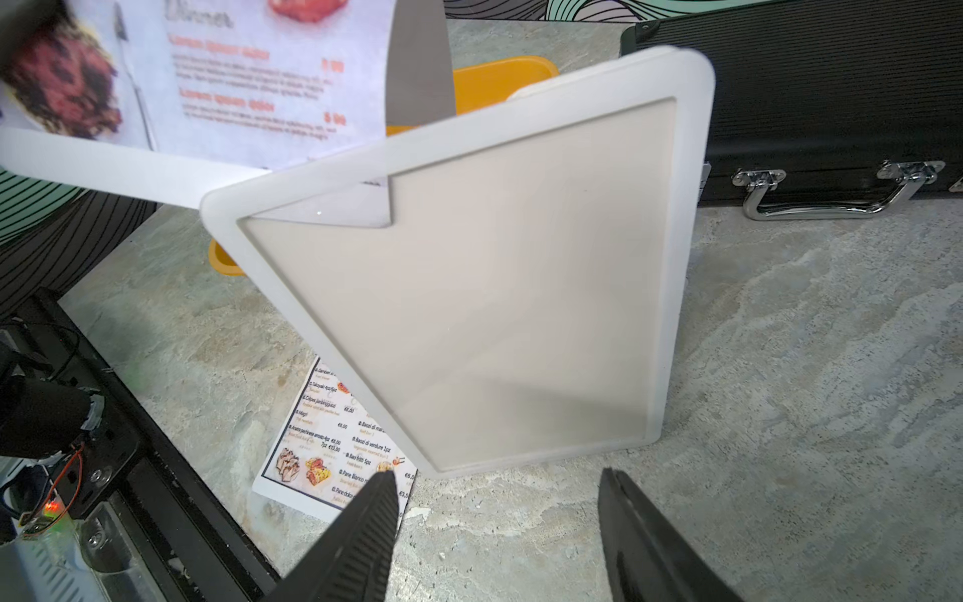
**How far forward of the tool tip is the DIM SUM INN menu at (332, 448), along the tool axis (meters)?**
0.135 m

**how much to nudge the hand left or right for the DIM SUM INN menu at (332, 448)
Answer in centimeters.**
Left by 13.1 cm

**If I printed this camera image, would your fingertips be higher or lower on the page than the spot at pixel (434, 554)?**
Higher

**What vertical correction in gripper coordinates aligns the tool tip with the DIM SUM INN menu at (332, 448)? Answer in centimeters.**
Down by 14.0 cm

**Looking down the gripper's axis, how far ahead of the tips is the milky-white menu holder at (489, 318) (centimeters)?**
6.6 cm

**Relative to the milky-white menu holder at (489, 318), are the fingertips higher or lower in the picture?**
Lower

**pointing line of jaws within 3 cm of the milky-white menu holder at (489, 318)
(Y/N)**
Y

